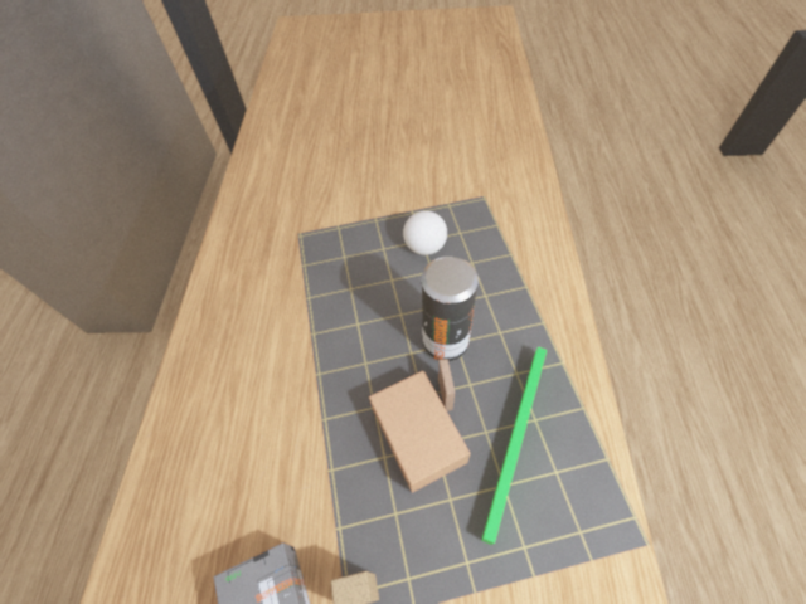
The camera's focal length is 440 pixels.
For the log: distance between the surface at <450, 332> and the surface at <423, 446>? 11.3 cm.
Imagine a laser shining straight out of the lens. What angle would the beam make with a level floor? 57 deg.
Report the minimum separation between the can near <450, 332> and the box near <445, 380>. 1.8 cm.
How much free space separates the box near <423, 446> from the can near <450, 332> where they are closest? 3.2 cm.
